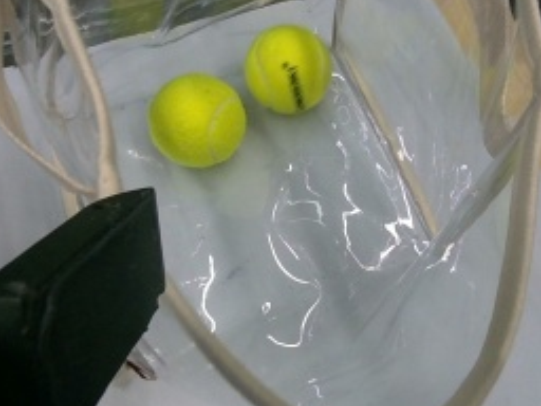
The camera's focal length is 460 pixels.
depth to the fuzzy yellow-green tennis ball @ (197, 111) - 30.4 centimetres
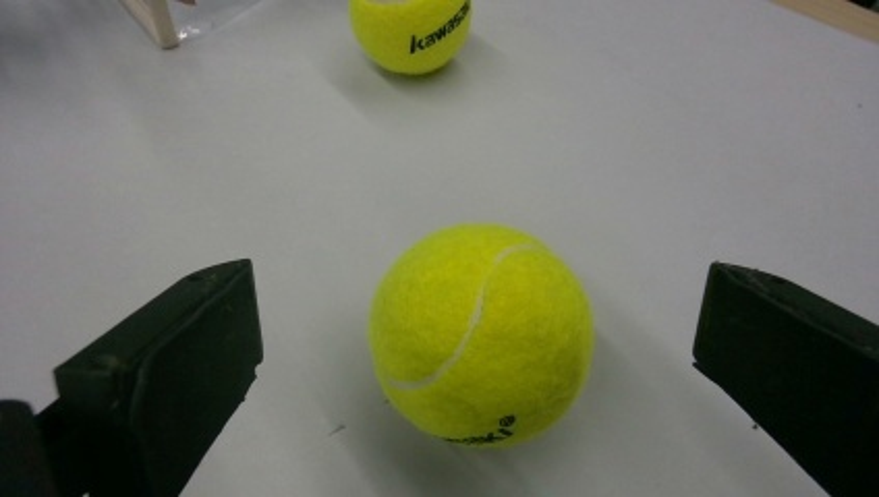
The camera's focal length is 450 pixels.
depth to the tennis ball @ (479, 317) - 11.0 centimetres
